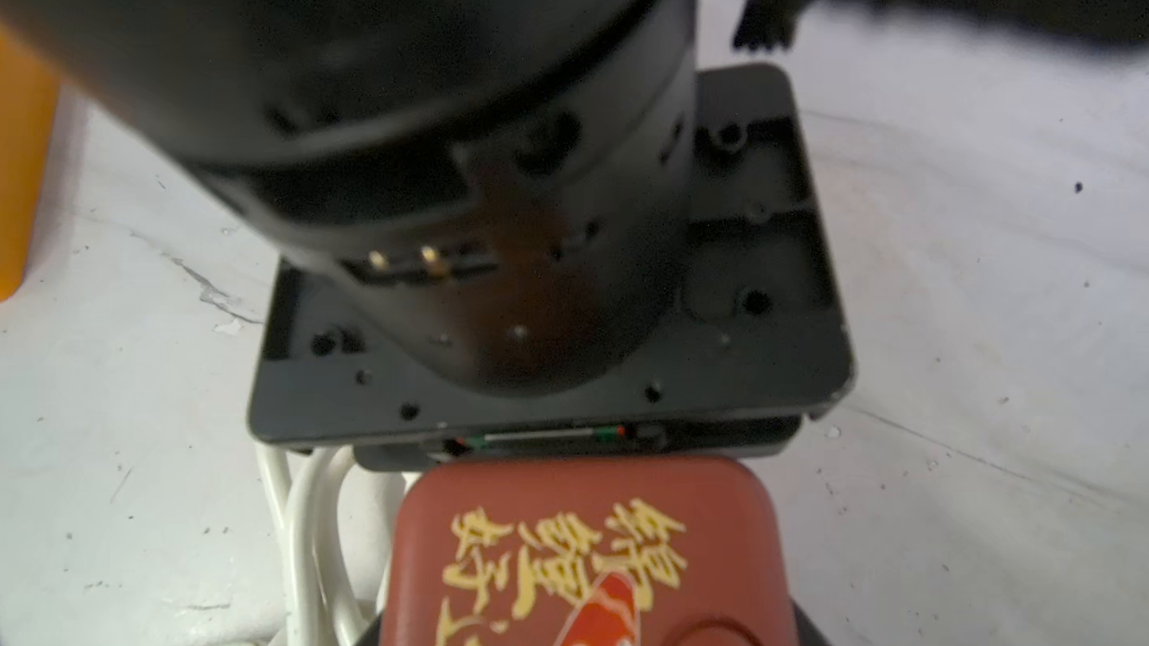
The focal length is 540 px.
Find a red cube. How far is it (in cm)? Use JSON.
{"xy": [574, 632], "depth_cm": 6.9}
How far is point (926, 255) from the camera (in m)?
0.221
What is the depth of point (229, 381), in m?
0.204
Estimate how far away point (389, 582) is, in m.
0.075
